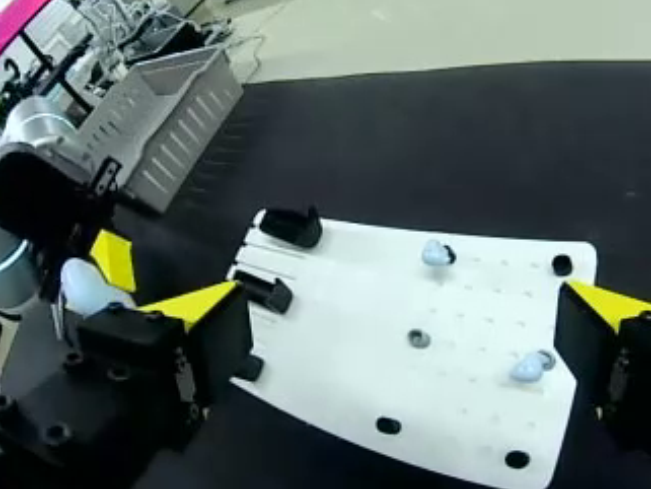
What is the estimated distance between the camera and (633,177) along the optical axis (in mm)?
235

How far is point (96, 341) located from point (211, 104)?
530 mm

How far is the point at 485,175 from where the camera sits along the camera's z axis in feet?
1.003

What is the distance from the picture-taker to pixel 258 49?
2562mm

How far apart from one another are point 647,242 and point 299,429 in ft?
0.862

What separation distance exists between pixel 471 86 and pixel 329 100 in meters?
0.168

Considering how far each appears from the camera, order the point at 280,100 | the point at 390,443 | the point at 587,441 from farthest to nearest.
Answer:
the point at 280,100
the point at 390,443
the point at 587,441

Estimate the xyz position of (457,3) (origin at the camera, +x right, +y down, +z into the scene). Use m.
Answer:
(0.607, -1.144, 1.742)

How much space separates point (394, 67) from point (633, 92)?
158.9 centimetres

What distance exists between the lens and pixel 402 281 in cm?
29.7

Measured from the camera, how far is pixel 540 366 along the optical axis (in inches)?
7.57

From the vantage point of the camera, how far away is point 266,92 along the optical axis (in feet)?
1.809

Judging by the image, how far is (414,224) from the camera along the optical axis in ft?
1.050

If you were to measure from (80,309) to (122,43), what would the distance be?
2.981 metres

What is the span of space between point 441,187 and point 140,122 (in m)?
0.656

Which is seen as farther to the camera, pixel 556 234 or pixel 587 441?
pixel 556 234

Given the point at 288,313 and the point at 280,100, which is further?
the point at 280,100

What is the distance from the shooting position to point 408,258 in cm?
30.2

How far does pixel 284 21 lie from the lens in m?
2.622

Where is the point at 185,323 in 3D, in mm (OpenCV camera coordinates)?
(-29, 18, 86)

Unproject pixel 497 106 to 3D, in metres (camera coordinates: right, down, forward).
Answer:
(0.146, -0.115, 0.330)

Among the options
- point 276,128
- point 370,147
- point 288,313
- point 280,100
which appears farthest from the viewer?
point 280,100

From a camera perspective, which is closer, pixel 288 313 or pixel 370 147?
pixel 288 313
